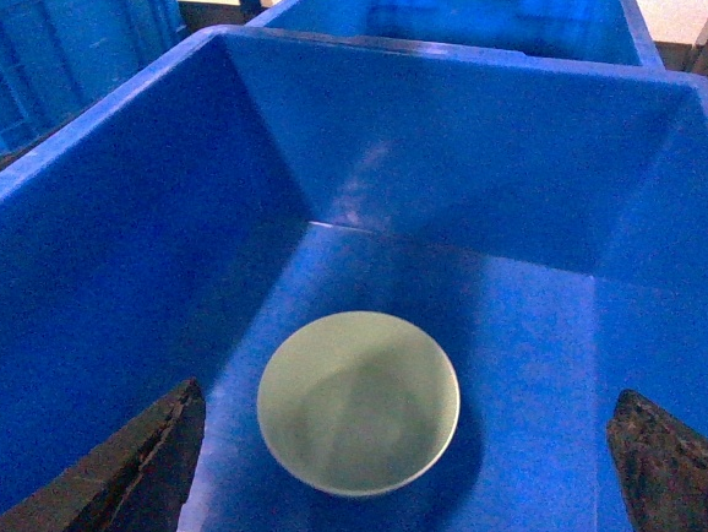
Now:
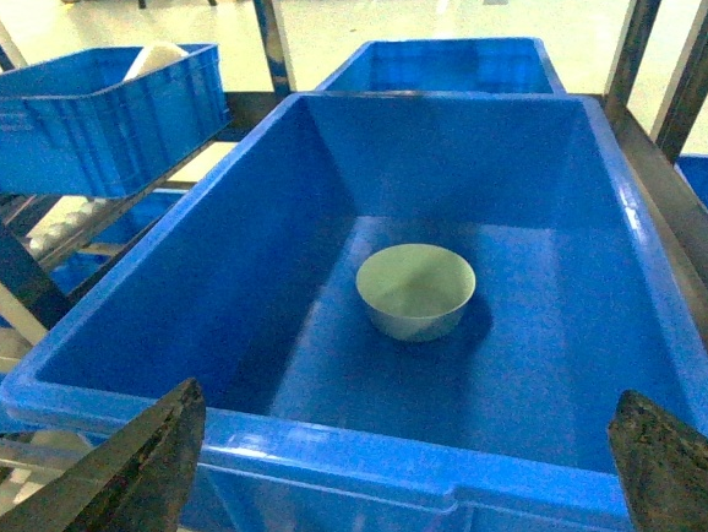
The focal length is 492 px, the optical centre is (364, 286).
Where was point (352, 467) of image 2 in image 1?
out of view
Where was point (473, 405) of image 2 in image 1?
out of view
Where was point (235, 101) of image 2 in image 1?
[194, 14]
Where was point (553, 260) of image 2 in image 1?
[595, 338]
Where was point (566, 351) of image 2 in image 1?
out of view
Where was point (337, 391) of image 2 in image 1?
out of view
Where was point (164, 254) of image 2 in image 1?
out of view
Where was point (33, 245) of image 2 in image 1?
out of view
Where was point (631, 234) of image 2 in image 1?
out of view
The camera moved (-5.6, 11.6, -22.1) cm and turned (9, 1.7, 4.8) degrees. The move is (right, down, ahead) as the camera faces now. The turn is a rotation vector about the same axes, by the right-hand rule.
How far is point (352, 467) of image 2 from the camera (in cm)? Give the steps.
In image 1: out of view, so can't triangulate
Depth ≈ 20.8 cm
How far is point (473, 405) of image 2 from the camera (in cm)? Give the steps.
In image 1: out of view, so can't triangulate
Depth ≈ 43.6 cm
